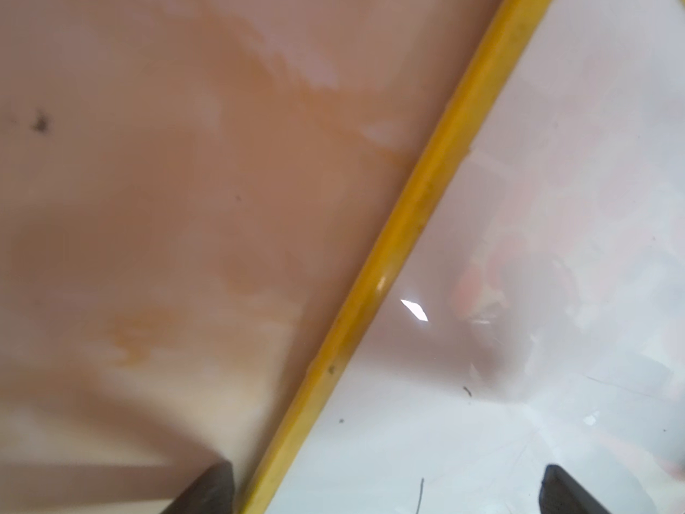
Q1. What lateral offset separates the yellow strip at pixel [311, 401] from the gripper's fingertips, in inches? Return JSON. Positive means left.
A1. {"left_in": 0.7}

